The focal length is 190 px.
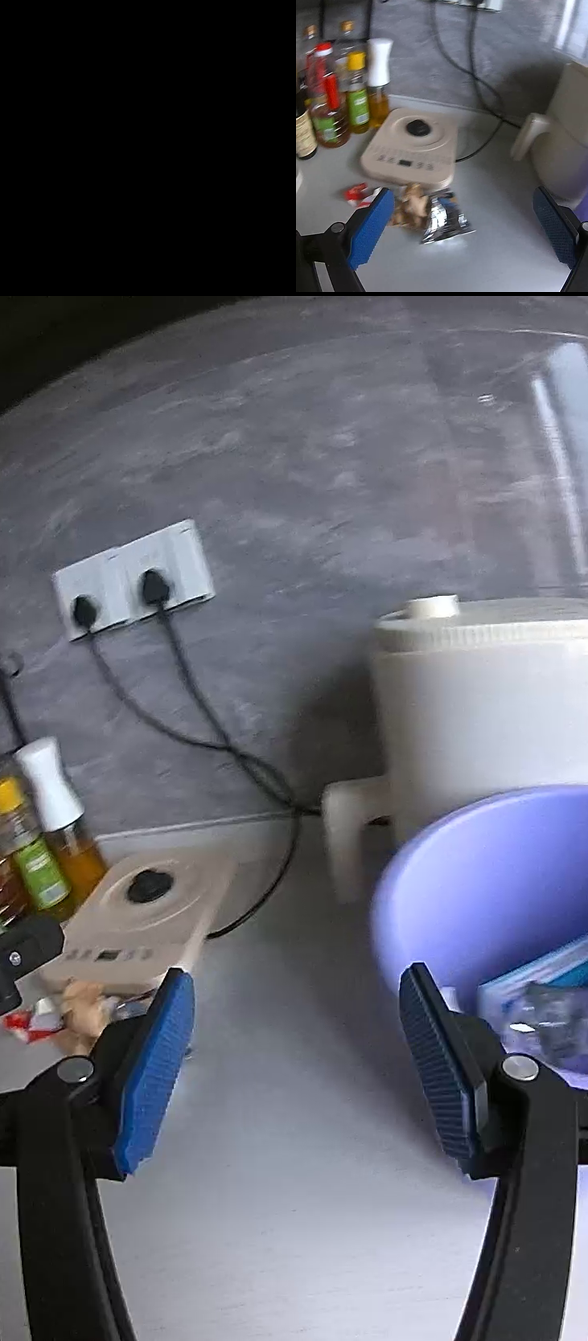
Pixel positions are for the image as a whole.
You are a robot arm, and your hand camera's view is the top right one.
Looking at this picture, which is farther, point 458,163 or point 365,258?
point 458,163

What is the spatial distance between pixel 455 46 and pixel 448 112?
0.550ft

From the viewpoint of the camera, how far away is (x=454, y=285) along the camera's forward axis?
0.643 ft

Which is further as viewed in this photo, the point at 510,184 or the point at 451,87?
the point at 451,87

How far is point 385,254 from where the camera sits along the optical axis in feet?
0.726

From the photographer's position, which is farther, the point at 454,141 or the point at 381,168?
the point at 454,141

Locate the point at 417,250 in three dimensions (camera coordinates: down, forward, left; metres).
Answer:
(0.147, 0.234, 0.037)

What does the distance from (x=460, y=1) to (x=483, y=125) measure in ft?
1.021

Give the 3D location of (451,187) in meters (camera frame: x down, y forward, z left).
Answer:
(0.074, 0.332, -0.016)

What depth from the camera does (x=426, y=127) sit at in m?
0.412

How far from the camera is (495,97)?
1.458 feet

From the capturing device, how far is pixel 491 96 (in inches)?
17.50

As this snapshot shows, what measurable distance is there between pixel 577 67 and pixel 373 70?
0.408 m

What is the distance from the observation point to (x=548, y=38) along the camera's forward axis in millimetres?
329

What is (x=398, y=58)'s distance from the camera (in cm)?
41.1

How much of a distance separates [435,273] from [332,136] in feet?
1.039

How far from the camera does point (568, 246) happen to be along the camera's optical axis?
2.30 inches
